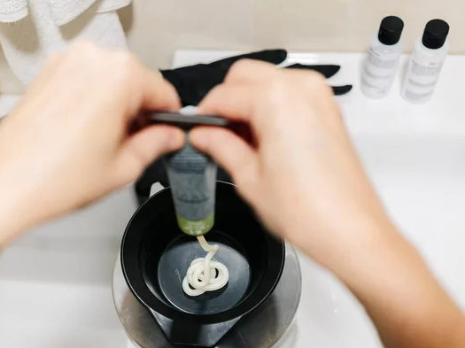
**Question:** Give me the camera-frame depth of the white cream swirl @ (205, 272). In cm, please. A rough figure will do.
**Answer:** 77

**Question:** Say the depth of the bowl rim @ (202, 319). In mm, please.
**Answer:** 712

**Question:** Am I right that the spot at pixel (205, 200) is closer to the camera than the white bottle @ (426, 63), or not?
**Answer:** yes

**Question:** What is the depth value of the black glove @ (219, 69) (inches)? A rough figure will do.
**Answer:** 36

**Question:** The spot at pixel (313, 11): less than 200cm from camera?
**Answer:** yes

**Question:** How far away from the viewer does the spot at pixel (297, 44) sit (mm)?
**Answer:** 937

